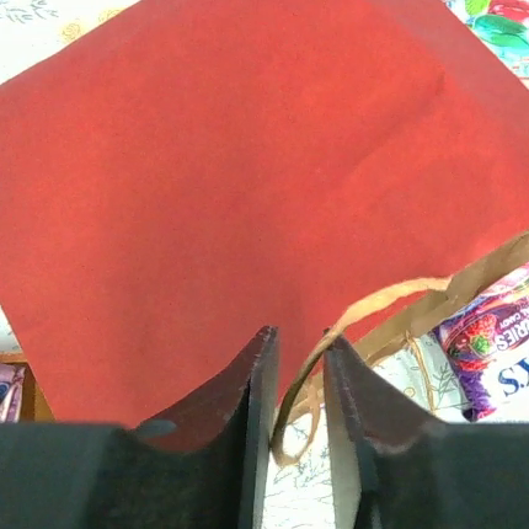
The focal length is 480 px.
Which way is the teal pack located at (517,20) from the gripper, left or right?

right

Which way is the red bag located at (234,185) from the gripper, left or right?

left

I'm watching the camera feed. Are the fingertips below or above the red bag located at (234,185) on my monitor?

below

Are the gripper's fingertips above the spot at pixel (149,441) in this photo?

yes

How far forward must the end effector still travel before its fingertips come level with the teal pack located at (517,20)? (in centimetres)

34

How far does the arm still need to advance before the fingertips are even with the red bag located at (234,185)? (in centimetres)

11

